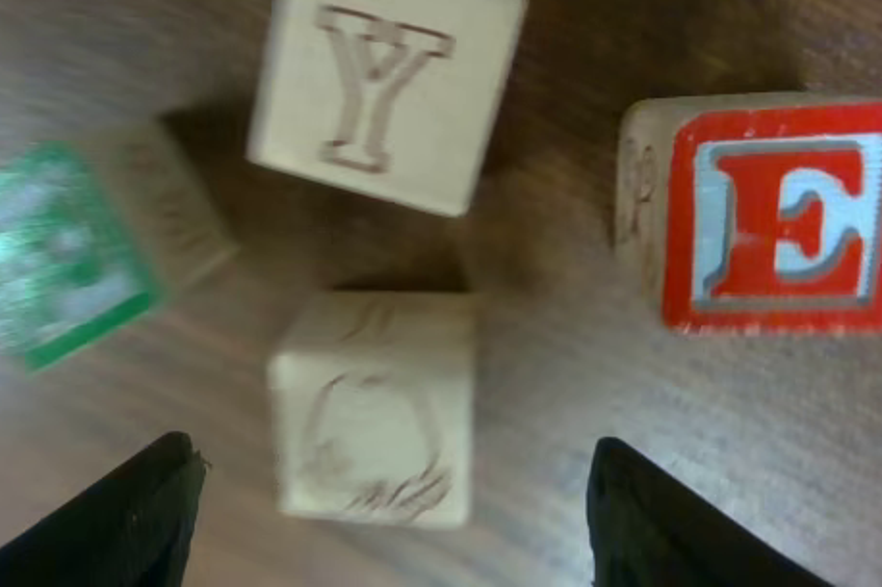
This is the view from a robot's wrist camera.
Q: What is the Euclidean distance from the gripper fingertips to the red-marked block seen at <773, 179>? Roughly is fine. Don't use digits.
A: seven centimetres
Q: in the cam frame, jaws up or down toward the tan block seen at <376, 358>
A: up
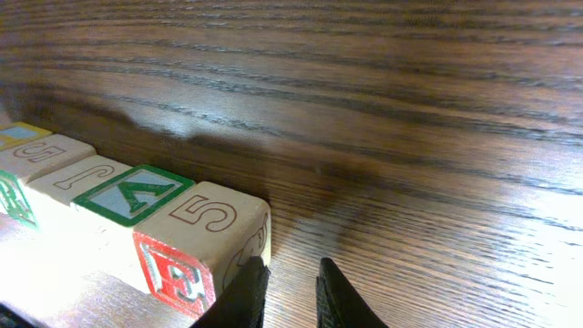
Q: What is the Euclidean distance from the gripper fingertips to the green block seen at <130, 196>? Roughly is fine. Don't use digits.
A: six centimetres
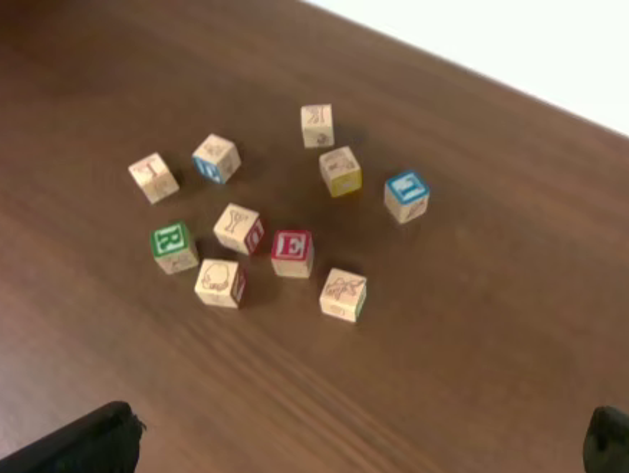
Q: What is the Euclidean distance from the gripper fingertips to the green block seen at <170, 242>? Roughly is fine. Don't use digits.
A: thirty-five centimetres
